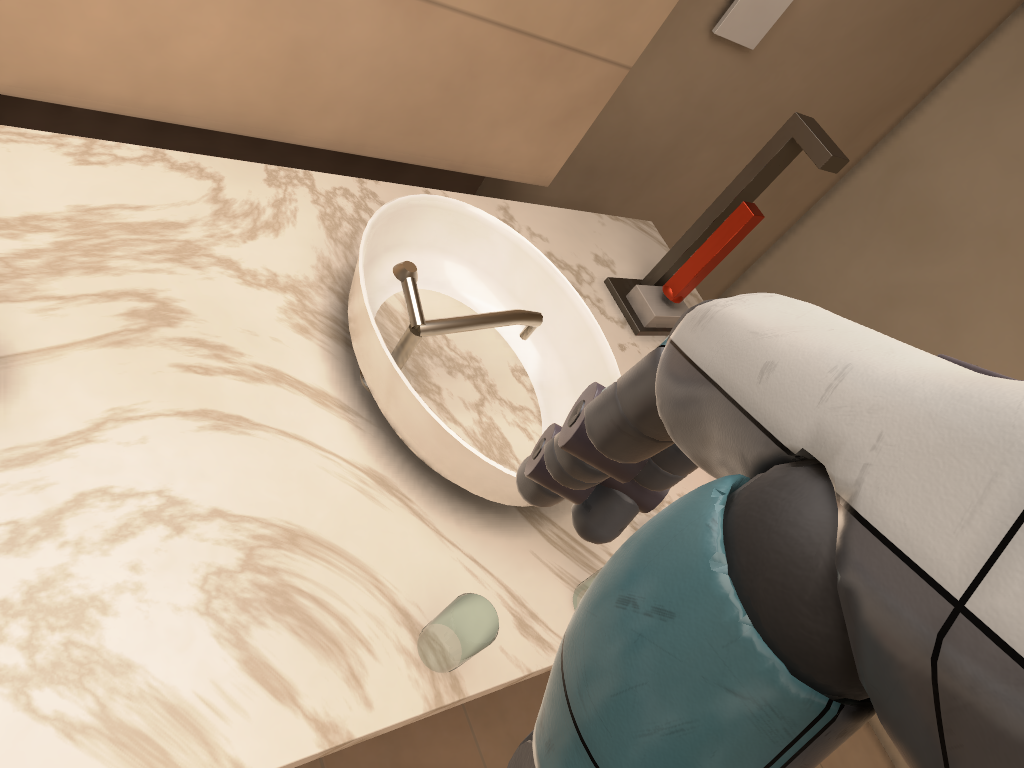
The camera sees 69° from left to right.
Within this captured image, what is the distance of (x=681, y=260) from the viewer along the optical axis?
1.475 metres

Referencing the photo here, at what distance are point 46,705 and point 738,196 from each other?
1250 mm

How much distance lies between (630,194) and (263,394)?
138.6 cm

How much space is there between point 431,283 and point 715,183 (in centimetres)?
125.9

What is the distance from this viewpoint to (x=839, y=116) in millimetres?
2131

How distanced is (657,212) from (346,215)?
119.9cm

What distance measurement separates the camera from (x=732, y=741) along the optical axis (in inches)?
3.63

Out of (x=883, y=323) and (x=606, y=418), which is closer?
(x=606, y=418)

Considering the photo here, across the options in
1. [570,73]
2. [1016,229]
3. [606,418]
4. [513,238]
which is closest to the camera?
[606,418]

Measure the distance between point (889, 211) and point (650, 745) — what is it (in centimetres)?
257.6

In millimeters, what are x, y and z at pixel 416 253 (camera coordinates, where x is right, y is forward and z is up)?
(-153, 1195, 209)

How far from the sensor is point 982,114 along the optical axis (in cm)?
211.3

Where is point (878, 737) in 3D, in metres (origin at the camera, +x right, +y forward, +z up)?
(1.188, 2.415, -1.146)

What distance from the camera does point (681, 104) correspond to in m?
1.814

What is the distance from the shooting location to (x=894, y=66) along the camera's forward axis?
2035 mm

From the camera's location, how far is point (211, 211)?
1068mm

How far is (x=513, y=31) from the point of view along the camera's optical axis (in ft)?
4.077

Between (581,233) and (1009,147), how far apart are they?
1369 millimetres

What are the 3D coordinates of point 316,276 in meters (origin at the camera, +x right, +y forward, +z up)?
(-0.288, 1.098, 0.158)

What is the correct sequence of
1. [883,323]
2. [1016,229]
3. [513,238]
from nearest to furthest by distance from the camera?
1. [513,238]
2. [1016,229]
3. [883,323]

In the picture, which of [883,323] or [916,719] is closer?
[916,719]

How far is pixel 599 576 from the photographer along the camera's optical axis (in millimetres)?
111

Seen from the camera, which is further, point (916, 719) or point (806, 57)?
point (806, 57)
